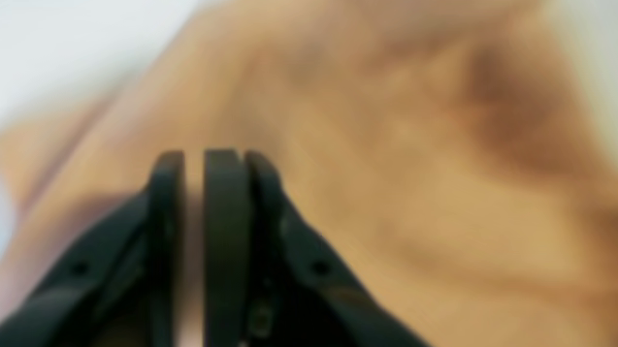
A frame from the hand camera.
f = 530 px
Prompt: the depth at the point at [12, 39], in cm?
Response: 15.7 centimetres.

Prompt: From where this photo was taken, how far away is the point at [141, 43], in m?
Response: The depth is 0.167 metres.

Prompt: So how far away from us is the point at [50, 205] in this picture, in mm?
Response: Around 134 millimetres.

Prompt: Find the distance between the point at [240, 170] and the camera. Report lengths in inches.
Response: I'd estimate 4.1 inches.

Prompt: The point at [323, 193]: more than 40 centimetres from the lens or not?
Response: No.

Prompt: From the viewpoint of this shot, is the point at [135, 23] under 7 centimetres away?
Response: No.

